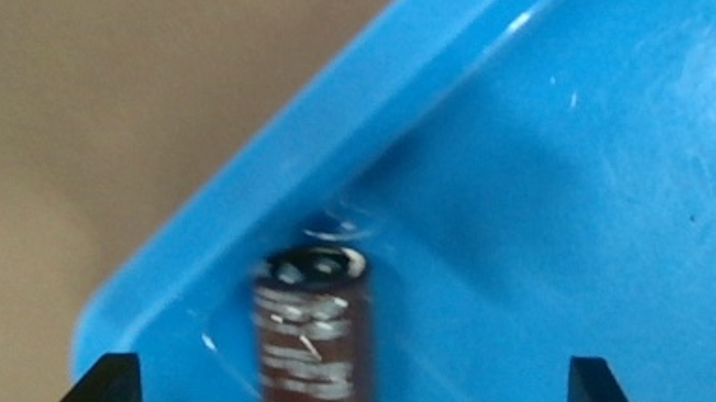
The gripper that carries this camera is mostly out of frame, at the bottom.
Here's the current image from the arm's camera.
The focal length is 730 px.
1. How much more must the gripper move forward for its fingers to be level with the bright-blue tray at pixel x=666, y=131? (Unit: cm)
1.1 centimeters.
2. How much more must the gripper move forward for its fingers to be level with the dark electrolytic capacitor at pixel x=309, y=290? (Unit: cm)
0.8 centimeters.
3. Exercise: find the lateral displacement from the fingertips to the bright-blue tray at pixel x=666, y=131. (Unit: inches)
2.9 inches to the right.
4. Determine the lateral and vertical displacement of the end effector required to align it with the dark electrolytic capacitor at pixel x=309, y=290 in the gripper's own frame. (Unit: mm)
11 millimeters to the left and 22 millimeters up.
